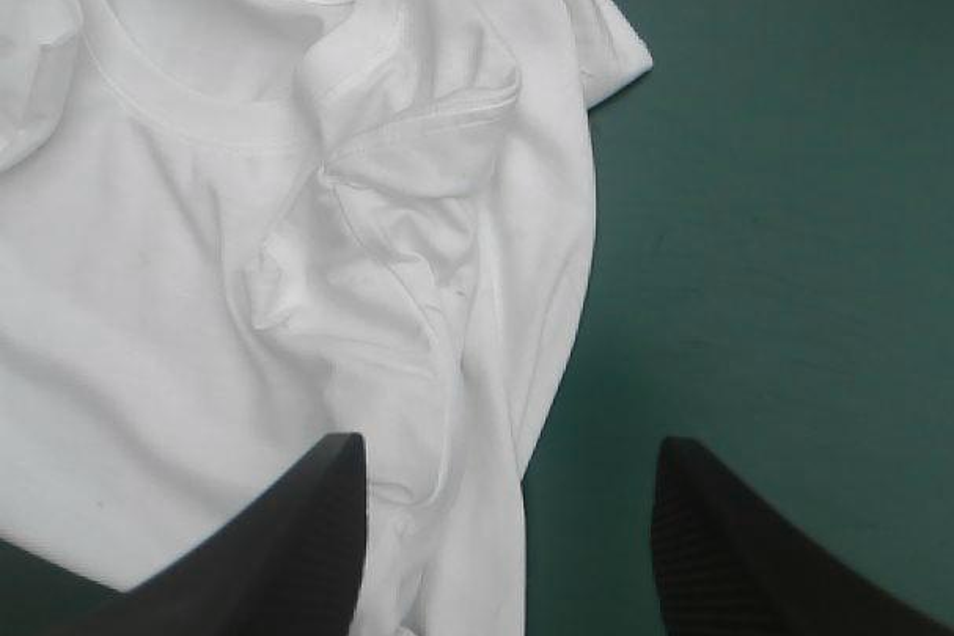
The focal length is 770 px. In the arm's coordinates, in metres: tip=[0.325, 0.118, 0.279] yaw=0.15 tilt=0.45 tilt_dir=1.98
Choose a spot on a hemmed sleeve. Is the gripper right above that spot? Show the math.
Hemmed sleeve: at (40, 10)
Spot straight below the gripper: (559, 402)
Gap right in the image: about -0.235 m
Gap up in the image: about 0.167 m
Image right, in the arm's axes = (cos(yaw), sin(yaw)) = (cos(0.15), sin(0.15)) = (0.989, 0.149)
Image up, in the arm's axes = (-sin(yaw), cos(yaw)) = (-0.149, 0.989)
Move = gap right * image right + gap up * image up = -0.235 * (0.989, 0.149) + 0.167 * (-0.149, 0.989) = (-0.257, 0.130) m
Target = tip + move = (0.325, 0.118) + (-0.257, 0.130) = (0.068, 0.248) m
Distance to move = sqrt((-0.257)^2 + 0.130^2) = 0.288 m
Lined up (within 0.02 m)? 0.288 >= 0.02, so no
